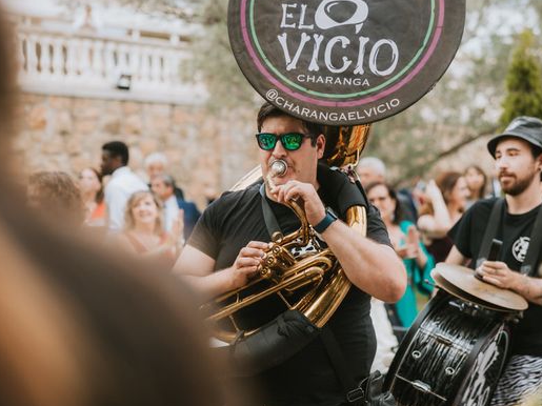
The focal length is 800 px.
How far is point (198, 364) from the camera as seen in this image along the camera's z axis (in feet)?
3.11

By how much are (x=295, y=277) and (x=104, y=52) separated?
12.1m

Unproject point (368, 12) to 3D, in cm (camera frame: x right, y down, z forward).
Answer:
(33, -64, 267)

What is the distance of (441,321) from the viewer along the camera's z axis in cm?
382

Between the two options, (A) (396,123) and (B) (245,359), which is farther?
(A) (396,123)

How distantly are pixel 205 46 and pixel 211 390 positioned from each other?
1204cm

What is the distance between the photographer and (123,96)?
45.9 feet

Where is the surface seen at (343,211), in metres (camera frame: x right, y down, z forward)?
(0.26, 0.03, 2.81)

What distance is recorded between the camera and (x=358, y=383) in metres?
2.73

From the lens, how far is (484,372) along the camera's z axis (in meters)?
3.78

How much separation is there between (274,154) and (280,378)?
762mm

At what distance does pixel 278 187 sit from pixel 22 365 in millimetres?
1852

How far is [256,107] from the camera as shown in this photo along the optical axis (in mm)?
12954

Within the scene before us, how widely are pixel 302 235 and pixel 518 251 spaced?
1820 millimetres

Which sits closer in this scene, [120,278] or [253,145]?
[120,278]

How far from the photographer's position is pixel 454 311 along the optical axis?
3838mm

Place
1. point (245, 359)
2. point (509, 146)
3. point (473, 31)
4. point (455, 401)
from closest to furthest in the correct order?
1. point (245, 359)
2. point (455, 401)
3. point (509, 146)
4. point (473, 31)

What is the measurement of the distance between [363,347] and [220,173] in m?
12.2

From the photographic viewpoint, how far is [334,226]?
258 cm

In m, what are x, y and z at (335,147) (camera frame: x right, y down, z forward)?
(0.24, -0.21, 3.00)

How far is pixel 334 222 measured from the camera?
2.59 metres

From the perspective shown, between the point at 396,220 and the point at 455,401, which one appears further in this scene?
the point at 396,220

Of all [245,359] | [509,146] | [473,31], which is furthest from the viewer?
[473,31]
